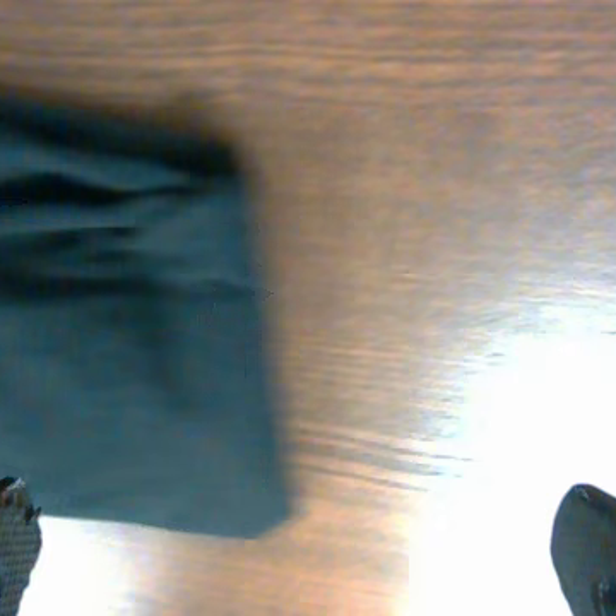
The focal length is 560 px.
hand lateral shift for the fabric at (9, 293) ... Left 136 mm
the fabric at (9, 293) offset from the jaw tips along pointing direction ... 167 mm
